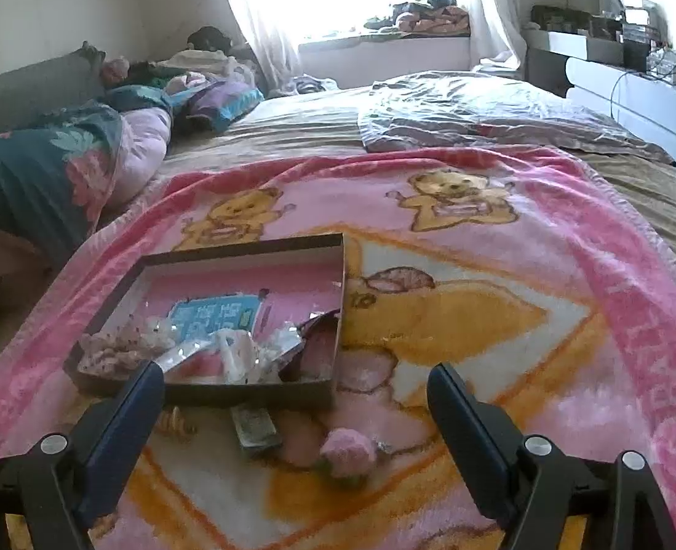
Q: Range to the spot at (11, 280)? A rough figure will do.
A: 52cm
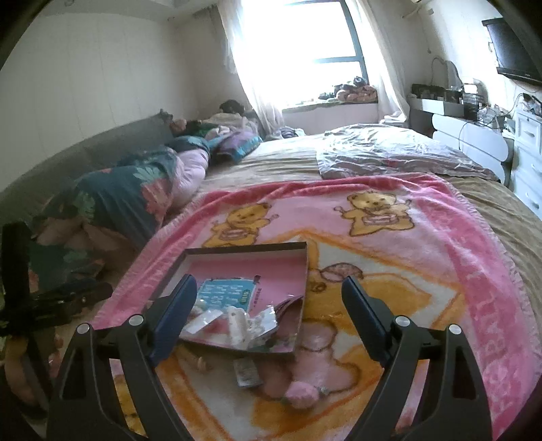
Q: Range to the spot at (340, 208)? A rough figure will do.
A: 53cm
